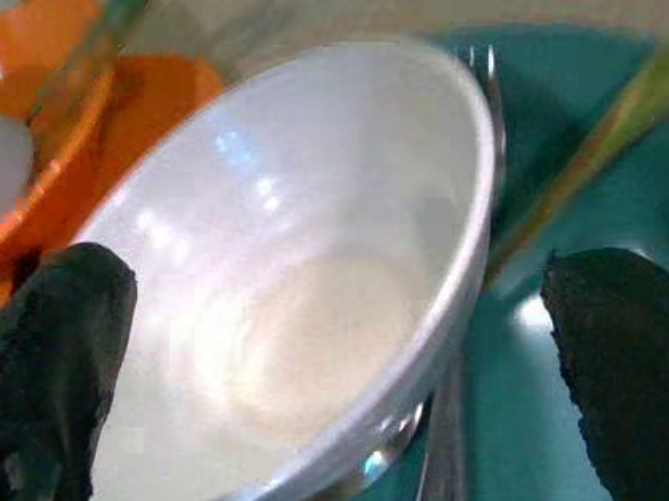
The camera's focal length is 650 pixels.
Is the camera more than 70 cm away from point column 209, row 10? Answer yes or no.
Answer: no
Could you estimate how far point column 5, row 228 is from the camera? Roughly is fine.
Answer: 26 cm
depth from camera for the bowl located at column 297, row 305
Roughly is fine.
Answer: 21 cm
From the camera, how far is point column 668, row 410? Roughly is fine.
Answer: 8 cm
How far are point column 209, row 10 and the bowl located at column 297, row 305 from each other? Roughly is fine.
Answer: 21 cm
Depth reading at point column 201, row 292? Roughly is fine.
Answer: 22 cm
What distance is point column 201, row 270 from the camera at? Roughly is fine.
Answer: 22 cm
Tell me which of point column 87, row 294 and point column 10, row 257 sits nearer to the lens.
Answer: point column 87, row 294
